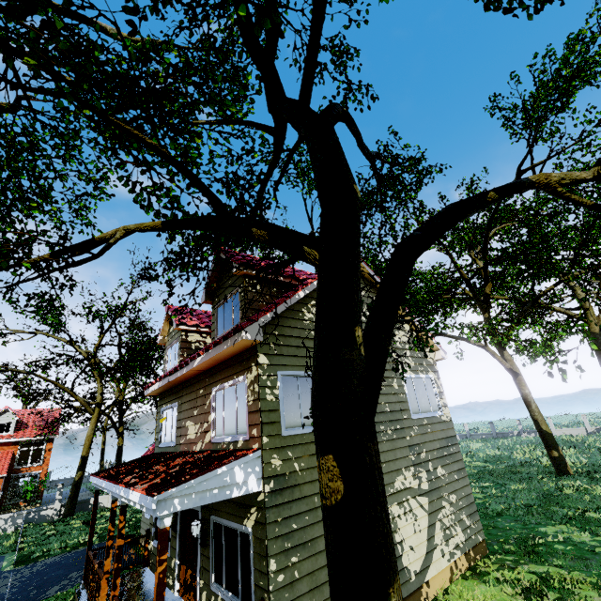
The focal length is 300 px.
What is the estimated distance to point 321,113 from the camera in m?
3.55

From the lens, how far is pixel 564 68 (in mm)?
12516

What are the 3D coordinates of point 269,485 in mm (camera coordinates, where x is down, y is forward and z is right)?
(3653, 5949, -604)

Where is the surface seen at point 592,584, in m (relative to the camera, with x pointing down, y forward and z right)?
(6.88, 7.27, 7.06)

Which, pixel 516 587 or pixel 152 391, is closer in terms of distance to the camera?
pixel 516 587

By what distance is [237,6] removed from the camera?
423 cm

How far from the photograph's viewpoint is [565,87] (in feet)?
45.6

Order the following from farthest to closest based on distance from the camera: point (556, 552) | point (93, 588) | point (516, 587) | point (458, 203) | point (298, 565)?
point (556, 552), point (93, 588), point (516, 587), point (298, 565), point (458, 203)

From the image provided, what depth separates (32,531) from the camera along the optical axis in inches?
708

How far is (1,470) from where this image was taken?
2770cm

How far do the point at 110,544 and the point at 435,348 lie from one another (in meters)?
11.7

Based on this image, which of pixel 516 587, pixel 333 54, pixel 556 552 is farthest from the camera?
pixel 556 552

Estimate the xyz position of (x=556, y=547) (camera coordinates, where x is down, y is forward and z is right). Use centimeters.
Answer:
(763, 930, 792)

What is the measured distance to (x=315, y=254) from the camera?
253cm

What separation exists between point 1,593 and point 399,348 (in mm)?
16545

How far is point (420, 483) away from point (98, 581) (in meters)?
9.01

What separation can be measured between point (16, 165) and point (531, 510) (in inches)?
921

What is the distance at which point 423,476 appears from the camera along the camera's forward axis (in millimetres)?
8828

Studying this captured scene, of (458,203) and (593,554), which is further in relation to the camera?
(593,554)

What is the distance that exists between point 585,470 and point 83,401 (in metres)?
33.9

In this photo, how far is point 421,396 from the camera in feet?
34.0

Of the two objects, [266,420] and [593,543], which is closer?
[266,420]

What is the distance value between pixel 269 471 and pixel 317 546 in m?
1.81
